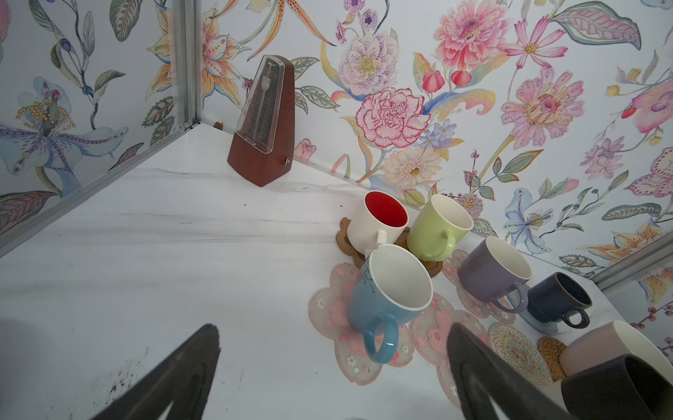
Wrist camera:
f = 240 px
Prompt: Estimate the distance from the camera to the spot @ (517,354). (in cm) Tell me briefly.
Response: Roughly 38.5 centimeters from the viewpoint.

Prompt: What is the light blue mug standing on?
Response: A pink flower-shaped mat

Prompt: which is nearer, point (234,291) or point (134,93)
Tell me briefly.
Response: I'd say point (234,291).

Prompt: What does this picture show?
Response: A gripper's dark fingers reach over a white table with several mugs on coasters and mats and a brown metronome, in front of floral-patterned walls.

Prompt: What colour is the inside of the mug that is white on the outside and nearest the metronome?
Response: Red

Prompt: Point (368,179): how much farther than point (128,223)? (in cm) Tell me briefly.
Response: 30.7 centimeters farther.

